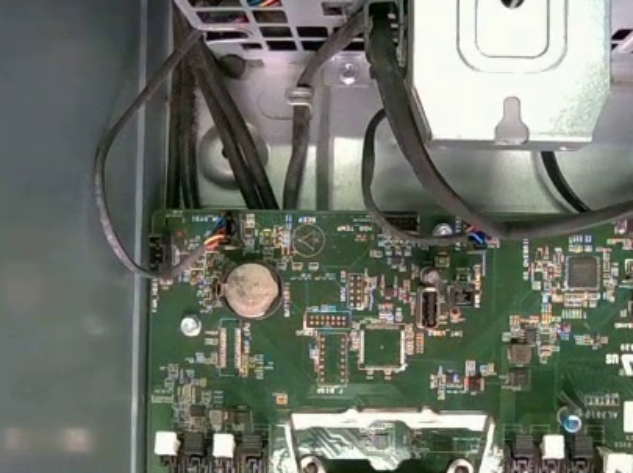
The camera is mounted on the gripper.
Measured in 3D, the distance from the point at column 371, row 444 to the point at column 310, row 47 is 15.1 centimetres.
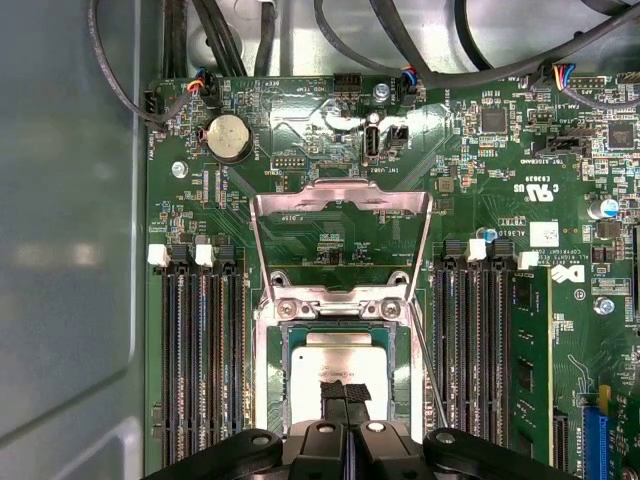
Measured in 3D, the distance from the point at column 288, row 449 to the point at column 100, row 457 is 10.0 centimetres.
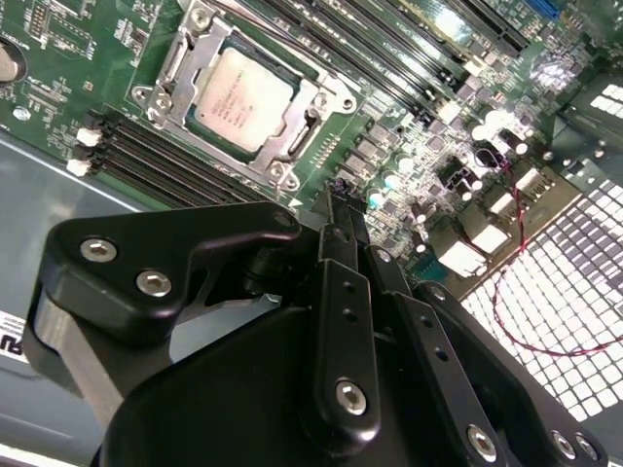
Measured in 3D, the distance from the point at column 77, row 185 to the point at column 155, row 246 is 18.0 centimetres.
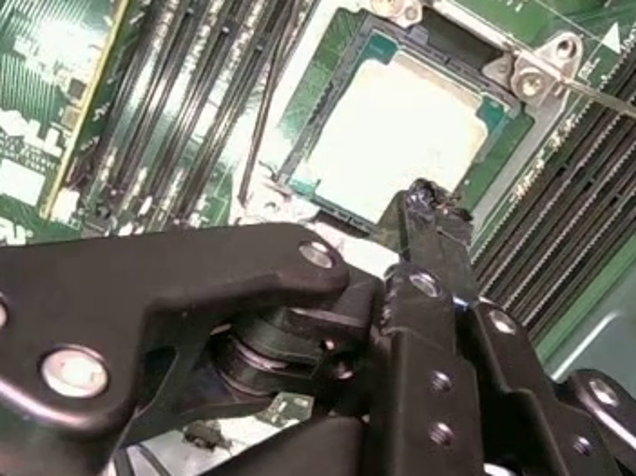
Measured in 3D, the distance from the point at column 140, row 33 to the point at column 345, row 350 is 12.4 centimetres.
